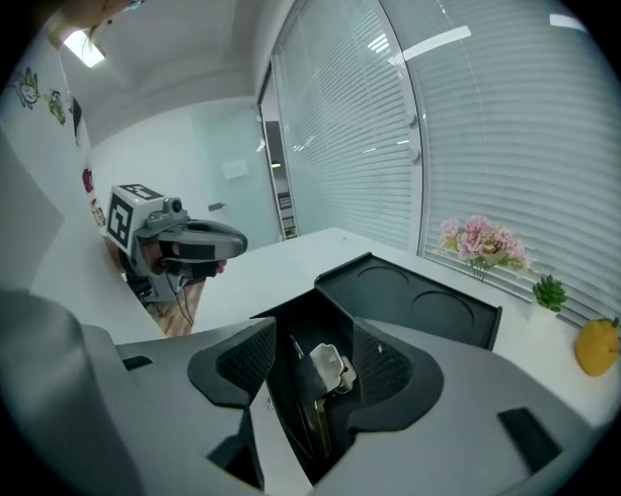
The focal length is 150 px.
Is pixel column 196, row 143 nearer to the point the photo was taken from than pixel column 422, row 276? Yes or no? no
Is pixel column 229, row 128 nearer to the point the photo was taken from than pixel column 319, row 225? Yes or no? no
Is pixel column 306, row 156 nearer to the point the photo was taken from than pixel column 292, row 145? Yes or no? yes
